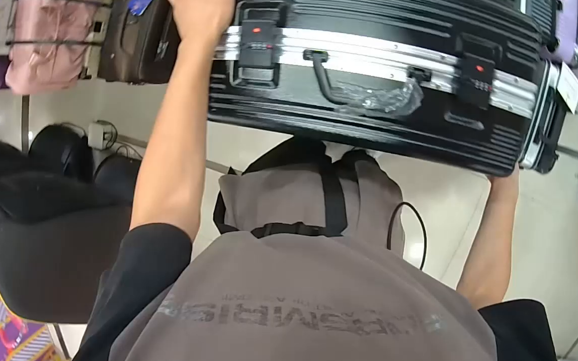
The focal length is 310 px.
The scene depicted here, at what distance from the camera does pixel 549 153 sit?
74.0 cm

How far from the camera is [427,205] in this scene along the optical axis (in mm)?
1410

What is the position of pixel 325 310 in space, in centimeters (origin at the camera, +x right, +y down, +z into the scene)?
(3.1, 10.7, 23.9)

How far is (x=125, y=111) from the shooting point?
1.87 metres

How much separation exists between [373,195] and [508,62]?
0.31 meters

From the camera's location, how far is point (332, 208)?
460 mm

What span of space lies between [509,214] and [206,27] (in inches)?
22.93

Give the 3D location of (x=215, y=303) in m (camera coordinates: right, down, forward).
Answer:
(-0.058, 0.097, 0.227)

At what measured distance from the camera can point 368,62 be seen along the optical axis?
1.268 feet

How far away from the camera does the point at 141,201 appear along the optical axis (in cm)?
30.4

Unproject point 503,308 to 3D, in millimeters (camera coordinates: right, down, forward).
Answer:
(266, 149, 289)

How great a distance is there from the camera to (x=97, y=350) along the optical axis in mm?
162

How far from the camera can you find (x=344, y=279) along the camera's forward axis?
0.914ft

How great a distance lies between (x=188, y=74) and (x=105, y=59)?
84.5 cm

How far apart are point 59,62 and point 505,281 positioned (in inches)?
52.17

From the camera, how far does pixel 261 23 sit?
39.3 cm
